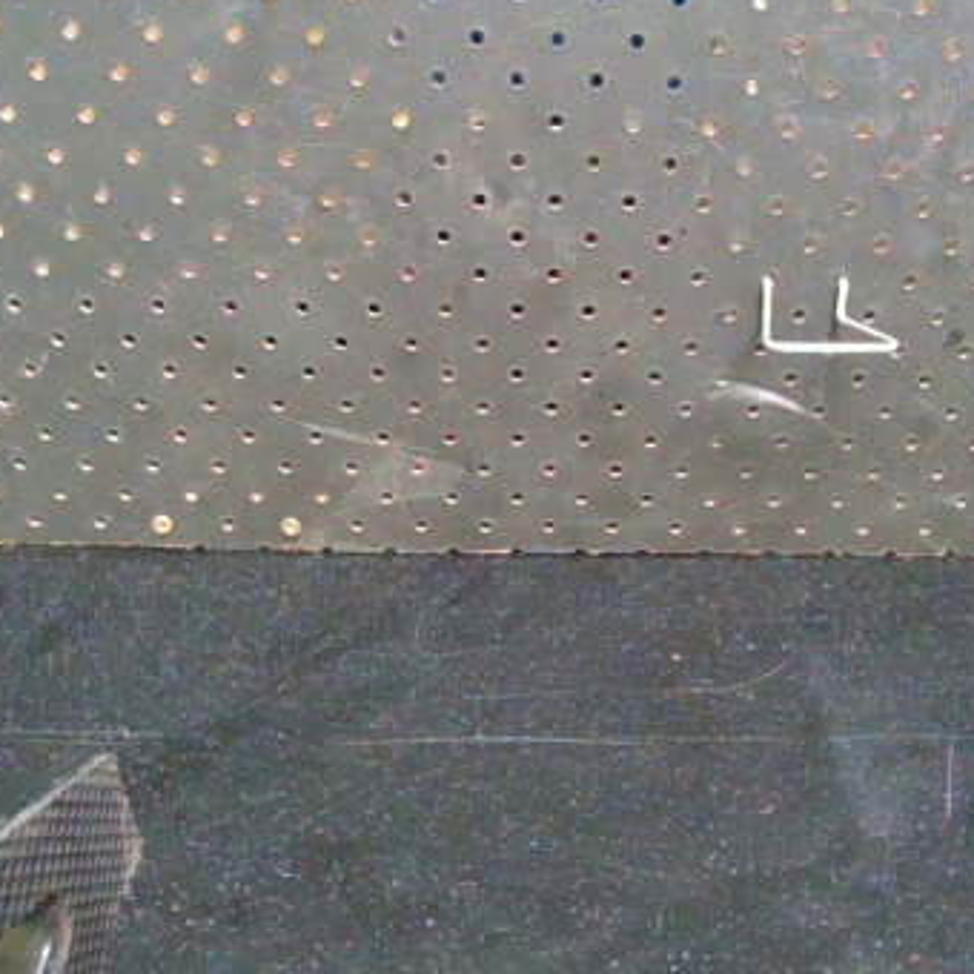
How far in front of the end effector tip, along its axis, is the pegboard at (x=190, y=247), in inches? Just the number. 10.0
What forward advance puts the fingertips level with the hook at (x=878, y=345), in inches? Just the number. 10.3
Quick one: lateral offset from the jaws to the hook at (x=878, y=345), in inches? Just the number. Use signs: + is left. -4.4
What's the left-right separation from the fingertips to the pegboard at (x=190, y=247), in inches? Just the number. Positive means left. +5.5
